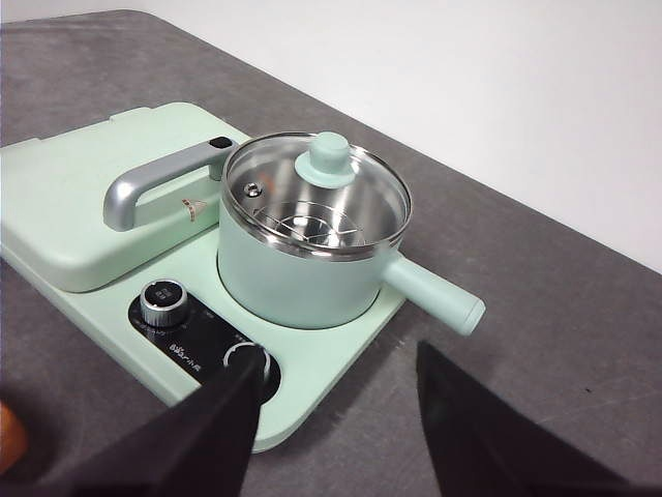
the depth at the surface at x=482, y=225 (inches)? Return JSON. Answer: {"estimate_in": 26}
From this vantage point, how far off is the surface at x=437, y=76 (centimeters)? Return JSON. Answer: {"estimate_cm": 71}
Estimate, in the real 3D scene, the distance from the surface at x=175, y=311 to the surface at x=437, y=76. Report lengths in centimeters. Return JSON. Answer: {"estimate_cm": 55}
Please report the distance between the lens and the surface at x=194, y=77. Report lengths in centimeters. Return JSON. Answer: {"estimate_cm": 80}
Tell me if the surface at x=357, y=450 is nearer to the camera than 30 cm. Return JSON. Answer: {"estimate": false}
